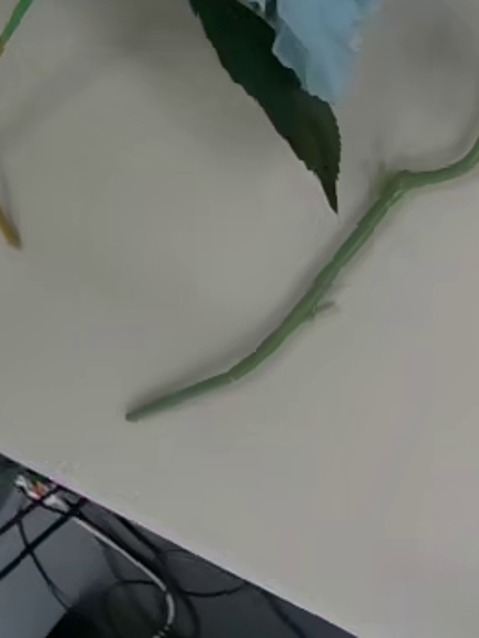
the depth at point (x=426, y=52)? Roughly is fine. Tell me briefly.
223mm, roughly.
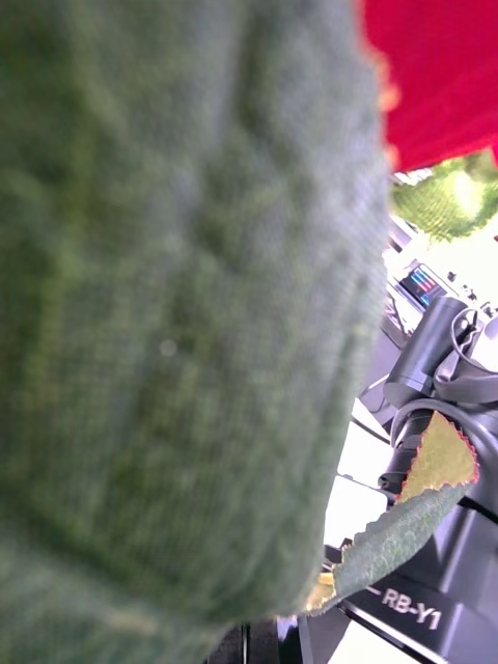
the depth at point (x=436, y=605)? Roughly is fine. Tell me briefly.
188mm, roughly.
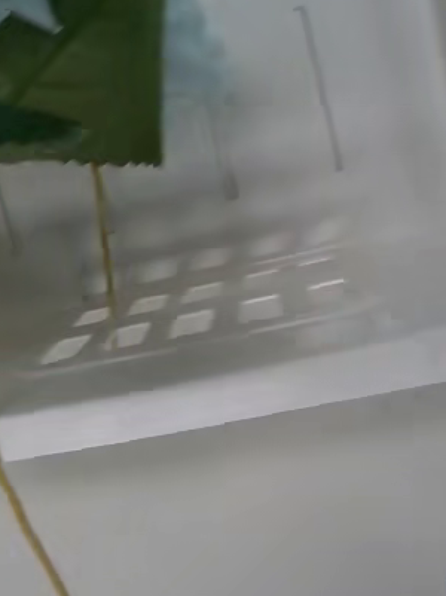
the depth at point (x=88, y=578)? Roughly is fine. Tell me briefly.
324mm, roughly.
